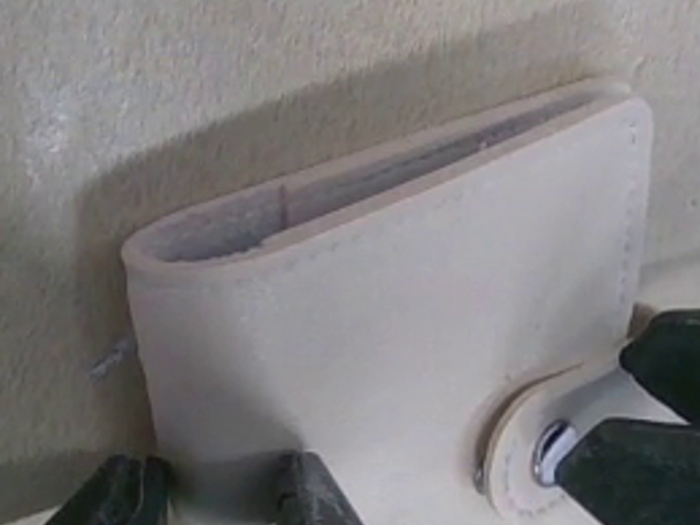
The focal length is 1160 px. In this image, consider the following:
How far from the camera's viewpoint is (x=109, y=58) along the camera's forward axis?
0.126 m

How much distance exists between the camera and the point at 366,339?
0.143 meters

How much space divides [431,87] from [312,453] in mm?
50

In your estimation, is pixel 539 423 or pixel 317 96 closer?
pixel 317 96

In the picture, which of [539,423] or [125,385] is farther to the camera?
[539,423]

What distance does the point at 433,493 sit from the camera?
162 mm

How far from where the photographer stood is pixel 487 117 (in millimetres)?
159

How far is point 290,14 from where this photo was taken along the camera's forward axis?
13.7 centimetres

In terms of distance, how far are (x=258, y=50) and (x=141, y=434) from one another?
5.2cm

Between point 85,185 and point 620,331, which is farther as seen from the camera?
point 620,331

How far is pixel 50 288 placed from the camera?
0.134 meters

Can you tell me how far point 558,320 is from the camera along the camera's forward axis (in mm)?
162

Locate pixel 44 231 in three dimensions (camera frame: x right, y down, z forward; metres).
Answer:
(-0.035, -0.004, 0.130)

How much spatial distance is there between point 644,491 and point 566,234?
0.034 m

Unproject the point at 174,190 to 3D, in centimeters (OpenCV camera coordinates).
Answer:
(-2.1, -0.9, 13.8)

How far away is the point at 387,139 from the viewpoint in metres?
0.153

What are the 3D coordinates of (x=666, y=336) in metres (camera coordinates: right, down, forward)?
(0.044, 0.011, 0.167)

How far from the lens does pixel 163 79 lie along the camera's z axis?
13.1 centimetres

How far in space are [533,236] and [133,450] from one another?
0.194 feet
